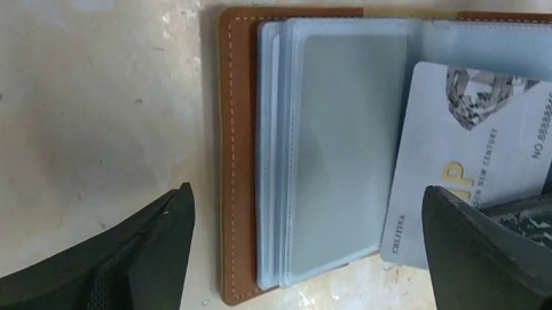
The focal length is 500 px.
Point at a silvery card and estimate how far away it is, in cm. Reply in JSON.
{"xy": [482, 122], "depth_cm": 18.3}
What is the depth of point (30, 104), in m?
0.132
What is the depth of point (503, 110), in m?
0.179
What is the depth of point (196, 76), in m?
0.155
